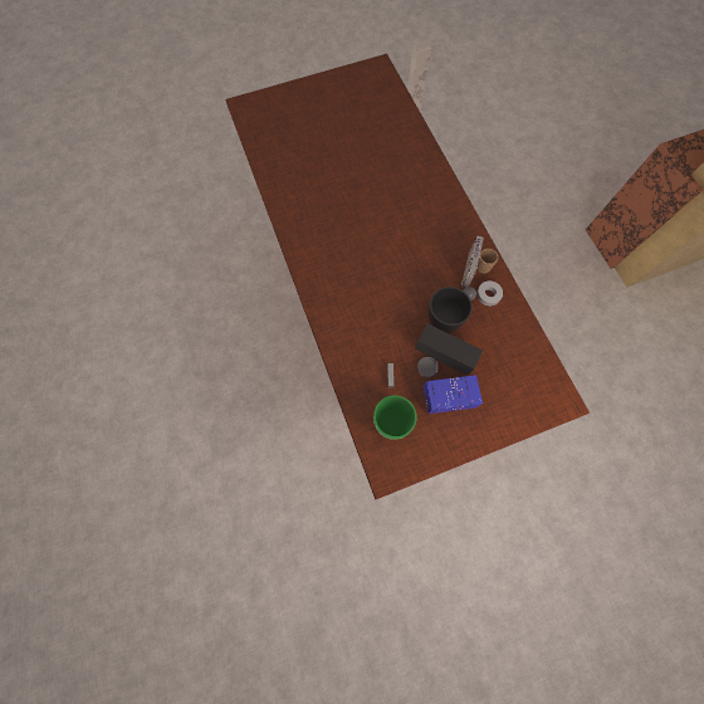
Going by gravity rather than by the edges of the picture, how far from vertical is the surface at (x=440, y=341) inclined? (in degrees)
90
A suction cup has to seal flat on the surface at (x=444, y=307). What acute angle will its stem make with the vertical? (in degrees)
1
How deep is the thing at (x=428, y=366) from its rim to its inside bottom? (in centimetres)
1.0
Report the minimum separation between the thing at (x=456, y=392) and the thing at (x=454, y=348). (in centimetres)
1.5
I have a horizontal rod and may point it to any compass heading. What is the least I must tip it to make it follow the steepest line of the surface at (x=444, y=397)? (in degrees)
0
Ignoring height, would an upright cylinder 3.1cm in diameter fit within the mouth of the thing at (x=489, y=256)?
yes
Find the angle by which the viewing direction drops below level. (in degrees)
71
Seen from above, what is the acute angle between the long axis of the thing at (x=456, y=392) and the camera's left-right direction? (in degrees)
7
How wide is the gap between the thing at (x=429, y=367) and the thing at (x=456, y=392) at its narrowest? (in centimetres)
2.2
